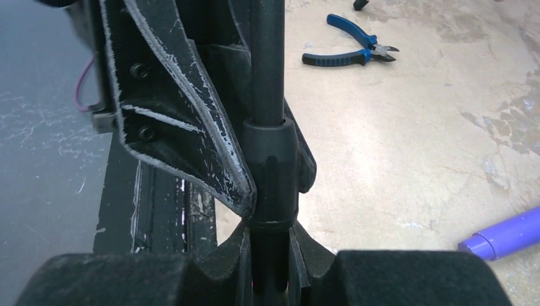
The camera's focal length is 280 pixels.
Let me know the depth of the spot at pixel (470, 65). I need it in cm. about 43.6 centimetres
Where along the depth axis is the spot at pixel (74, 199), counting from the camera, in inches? about 14.5 inches
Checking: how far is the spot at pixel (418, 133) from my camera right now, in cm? about 38.4 centimetres
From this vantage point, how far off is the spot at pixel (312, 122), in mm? about 407 millimetres
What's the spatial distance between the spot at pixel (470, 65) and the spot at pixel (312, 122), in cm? about 27.6 centimetres
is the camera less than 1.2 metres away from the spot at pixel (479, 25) yep
